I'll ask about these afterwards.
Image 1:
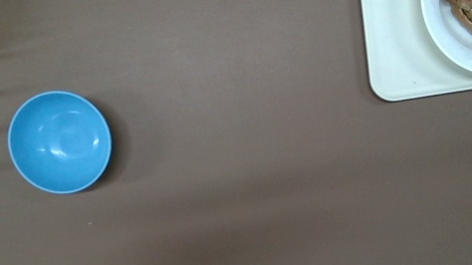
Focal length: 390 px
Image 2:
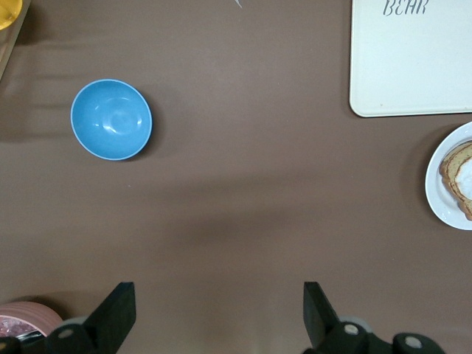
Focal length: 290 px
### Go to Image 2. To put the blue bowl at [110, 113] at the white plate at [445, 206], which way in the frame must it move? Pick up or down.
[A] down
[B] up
[A]

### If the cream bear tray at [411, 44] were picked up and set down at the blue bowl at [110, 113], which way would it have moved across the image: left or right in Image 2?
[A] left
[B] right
[A]

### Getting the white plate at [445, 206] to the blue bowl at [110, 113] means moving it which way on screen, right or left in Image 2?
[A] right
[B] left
[B]

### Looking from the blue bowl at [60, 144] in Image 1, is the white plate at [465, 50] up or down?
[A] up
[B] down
[A]

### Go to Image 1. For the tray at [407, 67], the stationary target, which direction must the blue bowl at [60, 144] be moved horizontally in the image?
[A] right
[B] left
[A]

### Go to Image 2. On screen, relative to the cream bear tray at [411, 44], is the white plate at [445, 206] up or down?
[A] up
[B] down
[B]

